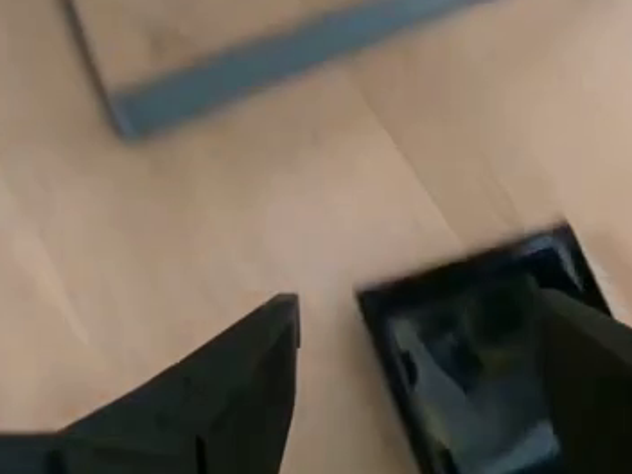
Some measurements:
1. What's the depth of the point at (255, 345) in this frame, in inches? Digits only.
3.3
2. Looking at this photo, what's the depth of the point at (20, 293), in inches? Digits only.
5.5
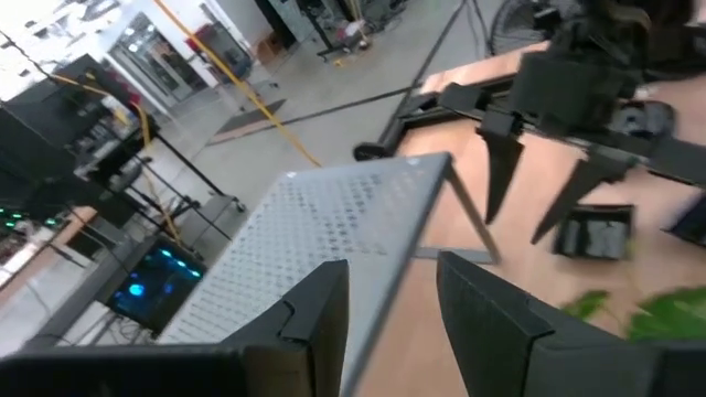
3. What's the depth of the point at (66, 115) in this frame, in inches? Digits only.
84.8
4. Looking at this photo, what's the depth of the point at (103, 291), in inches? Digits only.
77.8
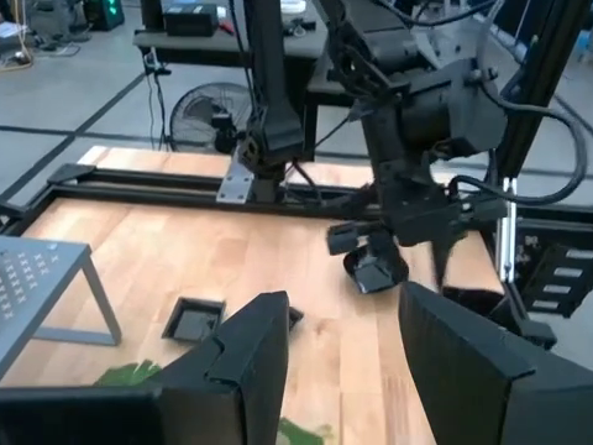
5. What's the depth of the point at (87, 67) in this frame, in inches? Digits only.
139.7
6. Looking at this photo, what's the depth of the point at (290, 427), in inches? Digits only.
13.5
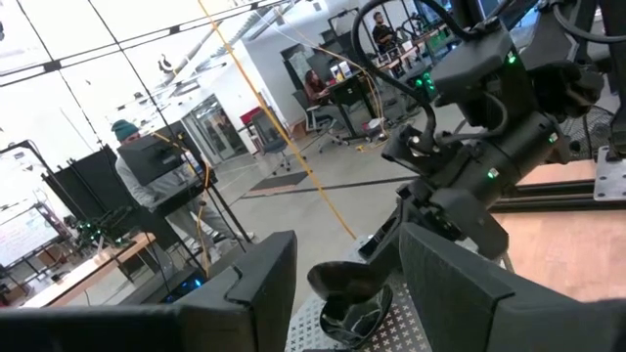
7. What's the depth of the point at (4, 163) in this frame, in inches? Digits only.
115.9
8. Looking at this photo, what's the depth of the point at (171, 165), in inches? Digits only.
105.1
